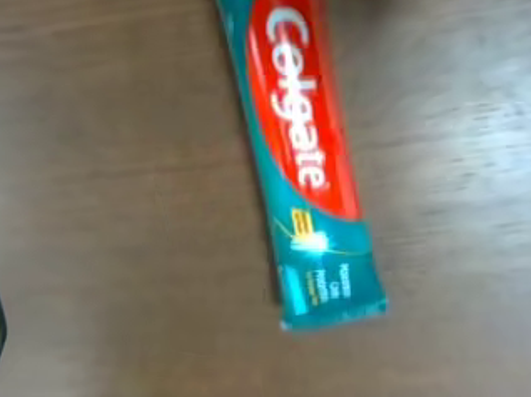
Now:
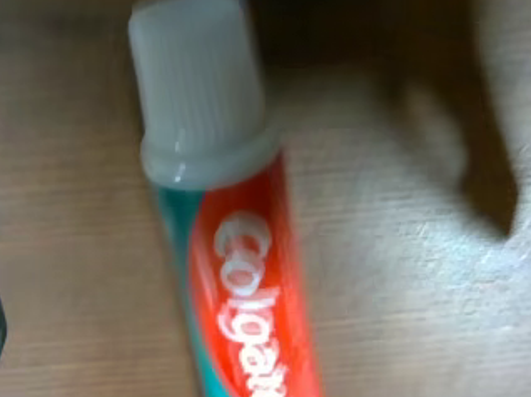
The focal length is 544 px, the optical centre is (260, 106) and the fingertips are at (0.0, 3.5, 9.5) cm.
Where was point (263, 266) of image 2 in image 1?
[305, 56]
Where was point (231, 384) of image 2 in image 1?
[282, 159]
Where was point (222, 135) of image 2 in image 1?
out of view
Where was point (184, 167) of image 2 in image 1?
out of view
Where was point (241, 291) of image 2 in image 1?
[289, 72]
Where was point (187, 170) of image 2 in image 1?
out of view
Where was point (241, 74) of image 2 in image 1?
out of view
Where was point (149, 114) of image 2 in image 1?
out of view
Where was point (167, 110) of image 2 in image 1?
out of view
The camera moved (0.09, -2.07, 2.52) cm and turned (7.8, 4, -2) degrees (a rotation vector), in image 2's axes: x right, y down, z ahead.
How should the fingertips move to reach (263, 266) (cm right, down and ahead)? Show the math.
Match in image 1: (305, 56)
Lens distortion: small
With the camera's turn undone = (305, 56) rotated by (-7.8, -4, 2) degrees = (267, 131)
Disparity in y = 131 - 266 = -135 px
Pixels from centre = 131 - 106 = 25 px
Depth = (focal length * move down - pixels from centre * move ahead) / disparity = (544 * (-2.07) - 25 * 2.52) / (-135) = (-1126.08 - 63) / (-135) = -1189.08 / (-135) = 8.8 cm
Right of the camera = (x - centre x) * depth / focal length = (263 - 260) * 8.8 / 544 = 0.0 cm
Down from the camera = (y - centre y) * depth / focal length = (266 - 106) * 8.8 / 544 = 2.6 cm
From the fingertips = (right, down, depth) - fingertips = (0.0, 2.6, 8.8) - (0.0, 3.5, 9.5) = (0.0, -0.9, -0.7) cm
If I closed now, would that point be between the fingertips? maybe
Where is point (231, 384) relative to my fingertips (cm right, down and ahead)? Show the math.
Match in image 1: (282, 159)
Lens distortion: small
With the camera's turn undone = (282, 159) rotated by (-7.8, -4, 2) degrees = (241, 235)
Disparity in y = 235 - 384 = -149 px
Pixels from centre = 235 - 106 = 129 px
Depth = (focal length * move down - pixels from centre * move ahead) / disparity = (544 * (-2.07) - 129 * 2.52) / (-149) = (-1126.08 - 325.08) / (-149) = -1451.16 / (-149) = 9.7 cm
Right of the camera = (x - centre x) * depth / focal length = (231 - 260) * 9.7 / 544 = -0.5 cm
Down from the camera = (y - centre y) * depth / focal length = (384 - 106) * 9.7 / 544 = 5.0 cm
From the fingertips = (right, down, depth) - fingertips = (-0.5, 5.0, 9.7) - (0.0, 3.5, 9.5) = (-0.5, 1.5, 0.2) cm
If I closed now, would that point be between the fingertips? maybe
